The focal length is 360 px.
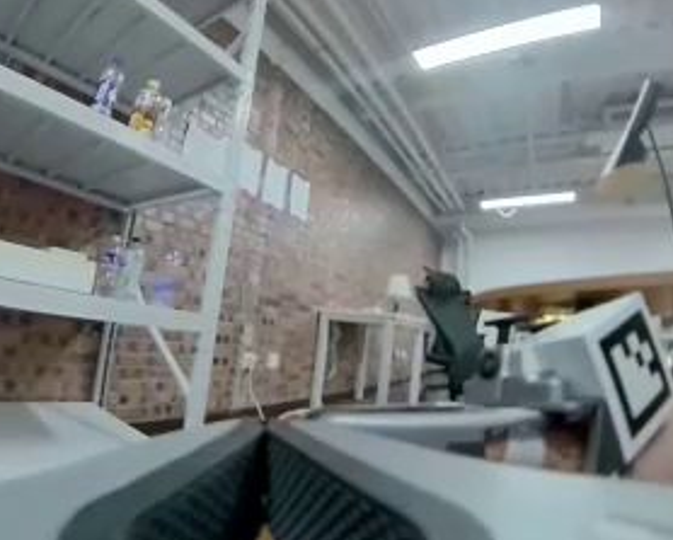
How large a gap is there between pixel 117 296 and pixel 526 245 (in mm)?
5674

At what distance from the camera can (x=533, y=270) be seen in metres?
5.31

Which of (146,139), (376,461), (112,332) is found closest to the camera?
(376,461)

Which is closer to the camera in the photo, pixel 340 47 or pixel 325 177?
pixel 340 47

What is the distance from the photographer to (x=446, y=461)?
87mm

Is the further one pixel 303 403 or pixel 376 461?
pixel 303 403

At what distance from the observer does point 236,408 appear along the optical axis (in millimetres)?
1837

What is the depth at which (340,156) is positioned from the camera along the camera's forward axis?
9.768ft

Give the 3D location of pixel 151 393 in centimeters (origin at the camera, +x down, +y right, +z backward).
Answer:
(55.1, -77.1, -139.7)

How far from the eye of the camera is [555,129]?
13.061 feet

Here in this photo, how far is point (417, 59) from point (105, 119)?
223.9 cm

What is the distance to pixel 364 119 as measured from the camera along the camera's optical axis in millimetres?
3405

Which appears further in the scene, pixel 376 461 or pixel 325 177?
pixel 325 177

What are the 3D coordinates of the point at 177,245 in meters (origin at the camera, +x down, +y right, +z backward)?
(-0.108, -0.721, -1.562)

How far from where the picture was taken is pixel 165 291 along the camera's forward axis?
92.2 centimetres

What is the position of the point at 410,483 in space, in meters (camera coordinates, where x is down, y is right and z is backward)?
(0.046, 0.018, -0.076)

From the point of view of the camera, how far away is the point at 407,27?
105.10 inches

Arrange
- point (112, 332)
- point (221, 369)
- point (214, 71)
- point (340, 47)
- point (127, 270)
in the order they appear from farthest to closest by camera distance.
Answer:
point (340, 47)
point (221, 369)
point (112, 332)
point (214, 71)
point (127, 270)

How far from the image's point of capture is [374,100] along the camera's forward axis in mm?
2899

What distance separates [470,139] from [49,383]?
15.631 feet

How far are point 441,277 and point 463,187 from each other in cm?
363.6

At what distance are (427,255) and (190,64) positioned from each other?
176.21 inches

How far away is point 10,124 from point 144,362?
3.486ft
